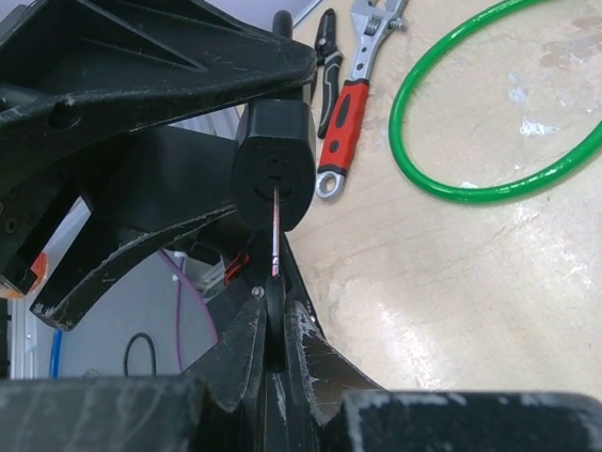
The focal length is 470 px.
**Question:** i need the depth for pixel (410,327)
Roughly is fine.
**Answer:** Roughly 39 cm from the viewpoint.

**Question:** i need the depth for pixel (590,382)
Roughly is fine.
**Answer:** Roughly 31 cm from the viewpoint.

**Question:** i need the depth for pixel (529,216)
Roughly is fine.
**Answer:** Roughly 36 cm from the viewpoint.

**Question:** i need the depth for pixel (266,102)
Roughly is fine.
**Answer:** Roughly 15 cm from the viewpoint.

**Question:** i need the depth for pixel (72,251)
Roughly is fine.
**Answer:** Roughly 18 cm from the viewpoint.

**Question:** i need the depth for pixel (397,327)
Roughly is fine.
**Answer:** Roughly 40 cm from the viewpoint.

